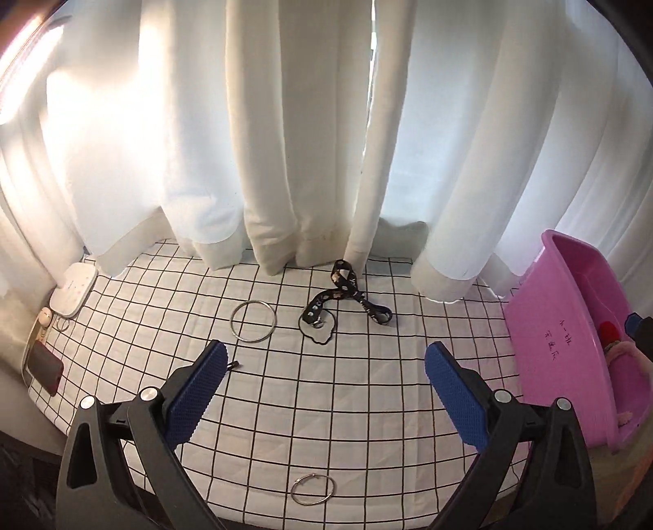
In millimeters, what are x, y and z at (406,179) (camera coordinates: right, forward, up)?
(116, 334, 135)

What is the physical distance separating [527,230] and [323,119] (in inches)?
14.17

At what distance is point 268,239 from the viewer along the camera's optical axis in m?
0.36

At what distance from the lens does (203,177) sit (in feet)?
0.92

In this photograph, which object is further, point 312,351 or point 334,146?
point 312,351

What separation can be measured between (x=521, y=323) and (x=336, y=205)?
13.99 inches

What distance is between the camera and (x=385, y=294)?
395 mm

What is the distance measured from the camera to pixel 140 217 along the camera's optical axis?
0.37 metres

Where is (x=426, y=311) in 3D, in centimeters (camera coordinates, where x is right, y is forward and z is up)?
(16.1, 37.9, -6.3)

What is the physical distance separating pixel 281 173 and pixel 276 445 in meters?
0.33

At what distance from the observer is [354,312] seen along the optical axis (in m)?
0.37

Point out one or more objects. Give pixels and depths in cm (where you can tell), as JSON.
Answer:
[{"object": "checked cloth", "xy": [367, 407], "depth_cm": 27.8}, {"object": "pink tub", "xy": [571, 326]}, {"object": "large silver ring", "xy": [253, 321]}, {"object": "black strap", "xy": [347, 291], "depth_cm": 37.0}]

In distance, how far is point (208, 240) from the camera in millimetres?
355

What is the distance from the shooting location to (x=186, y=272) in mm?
392

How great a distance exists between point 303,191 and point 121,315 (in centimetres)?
37.1

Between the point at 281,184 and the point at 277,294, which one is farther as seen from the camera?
the point at 277,294

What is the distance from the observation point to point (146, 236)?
16.00 inches

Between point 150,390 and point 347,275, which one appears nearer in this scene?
point 150,390
